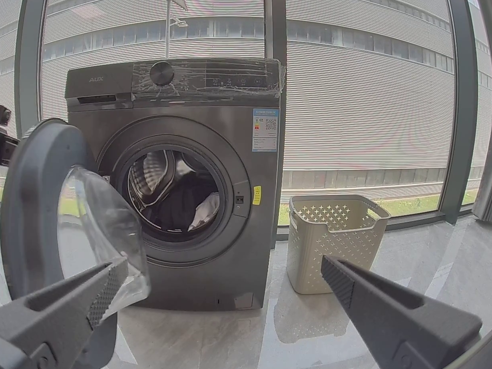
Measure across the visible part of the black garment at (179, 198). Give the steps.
Physical span ≈ 11.1 cm
Edges: (171, 189), (194, 216)
Span in pixels = √((194 - 171)² + (216 - 189)²) = 35 px
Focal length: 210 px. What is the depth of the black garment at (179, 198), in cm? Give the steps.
Depth = focal length × physical span / span in pixels = 210 × 11.1 / 35 = 66.6 cm
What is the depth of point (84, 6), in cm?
96.1
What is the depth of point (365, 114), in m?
1.040
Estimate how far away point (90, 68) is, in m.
0.484
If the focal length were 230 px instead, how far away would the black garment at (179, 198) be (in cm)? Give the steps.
Depth = focal length × physical span / span in pixels = 230 × 11.1 / 35 = 72.9 cm
